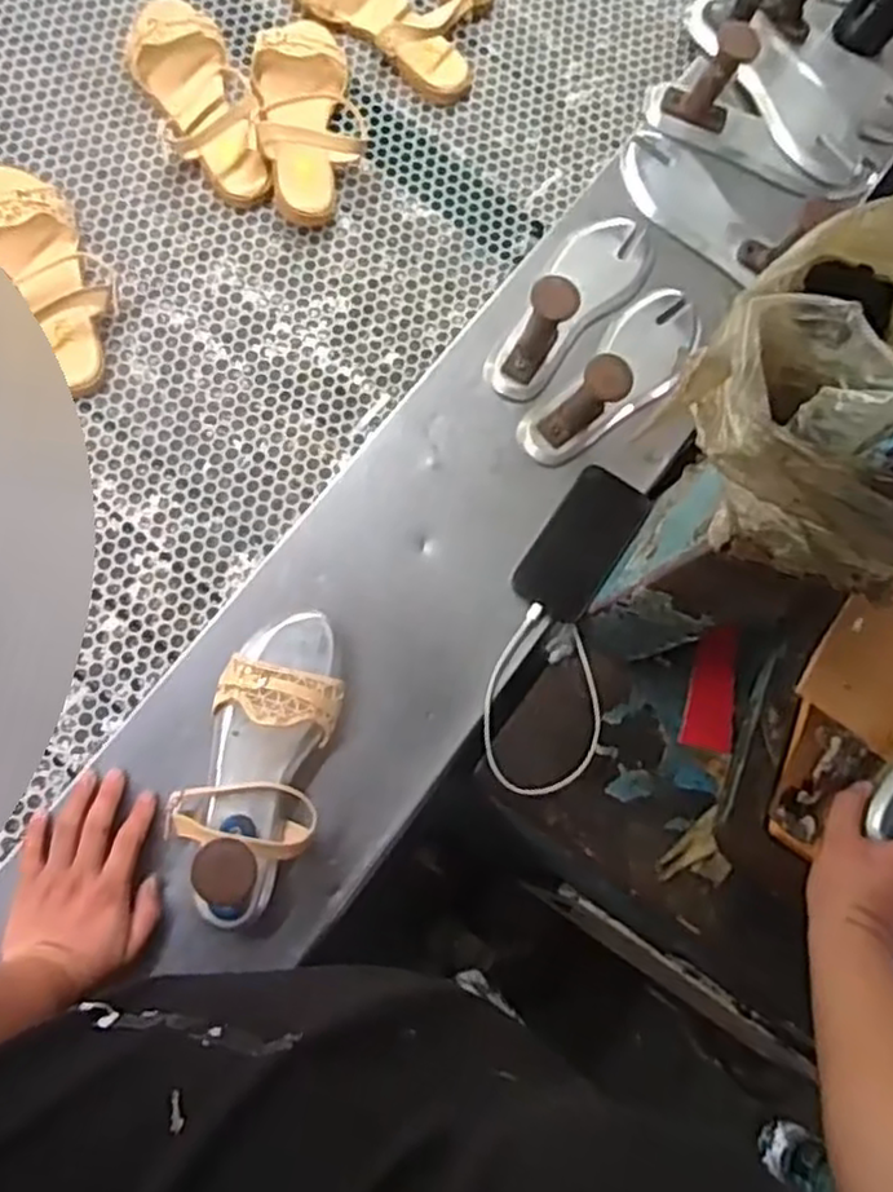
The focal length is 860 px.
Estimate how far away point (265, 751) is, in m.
0.63
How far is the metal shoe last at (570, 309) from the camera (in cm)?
80.4
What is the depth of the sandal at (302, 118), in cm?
87.7
